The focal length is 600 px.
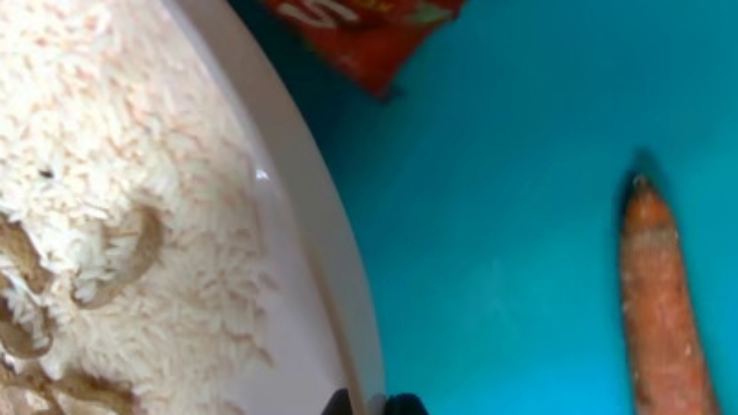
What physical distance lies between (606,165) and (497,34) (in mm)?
45

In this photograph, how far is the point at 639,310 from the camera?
6.12 inches

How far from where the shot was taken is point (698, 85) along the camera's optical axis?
14.6cm

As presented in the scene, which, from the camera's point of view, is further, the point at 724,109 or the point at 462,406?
the point at 462,406

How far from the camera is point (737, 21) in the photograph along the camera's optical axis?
5.44 inches

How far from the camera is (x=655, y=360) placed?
0.514 feet

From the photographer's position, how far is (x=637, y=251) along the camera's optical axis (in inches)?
5.96

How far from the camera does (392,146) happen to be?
0.563 ft

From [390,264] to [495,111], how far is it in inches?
2.27

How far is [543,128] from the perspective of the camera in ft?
0.52

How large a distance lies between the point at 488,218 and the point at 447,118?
32 millimetres

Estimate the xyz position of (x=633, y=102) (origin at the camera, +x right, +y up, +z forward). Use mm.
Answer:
(67, 27, 151)

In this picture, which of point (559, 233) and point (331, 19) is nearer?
point (331, 19)

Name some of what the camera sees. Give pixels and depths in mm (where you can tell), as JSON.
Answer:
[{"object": "teal tray", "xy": [561, 168], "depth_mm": 162}, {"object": "pink plate", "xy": [314, 224]}]

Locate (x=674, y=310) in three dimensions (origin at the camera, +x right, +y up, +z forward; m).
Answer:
(0.078, -0.026, 0.152)

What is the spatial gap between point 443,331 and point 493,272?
2.7cm

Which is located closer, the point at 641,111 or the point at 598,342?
the point at 641,111

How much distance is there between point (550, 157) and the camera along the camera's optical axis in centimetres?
16.2
